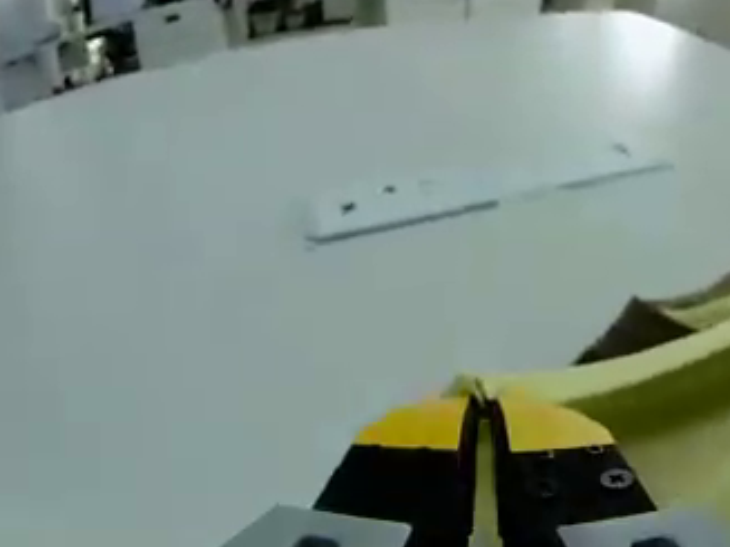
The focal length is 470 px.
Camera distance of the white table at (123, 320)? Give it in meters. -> Maybe 0.263 meters.
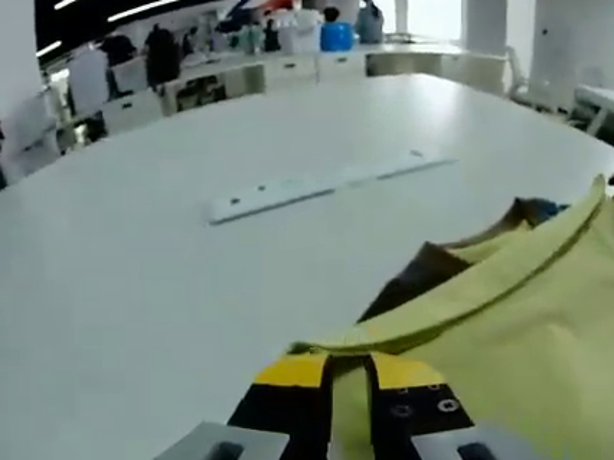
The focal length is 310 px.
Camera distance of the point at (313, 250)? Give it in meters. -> Maybe 0.238 meters.
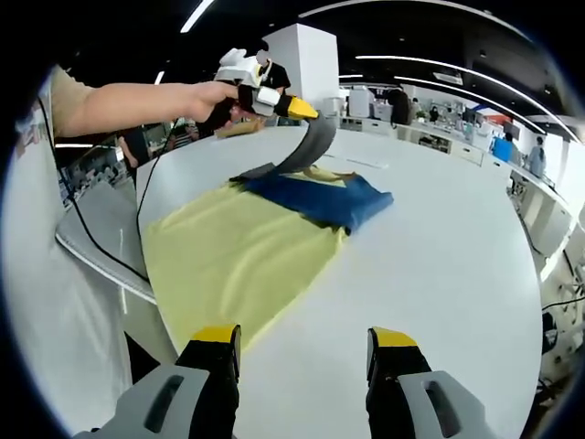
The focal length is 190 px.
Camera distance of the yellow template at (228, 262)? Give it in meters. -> Maybe 0.234 meters.
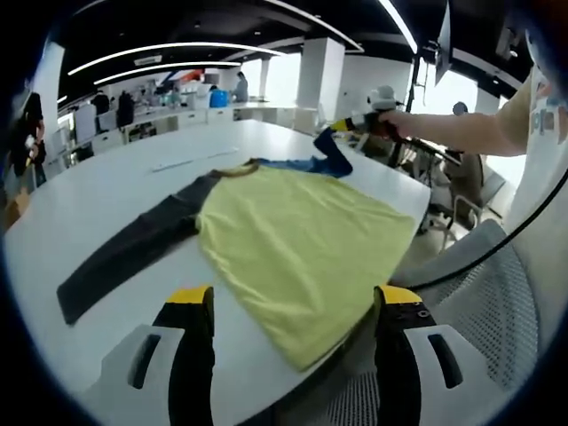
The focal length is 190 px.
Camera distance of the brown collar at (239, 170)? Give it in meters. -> Maybe 0.436 meters.
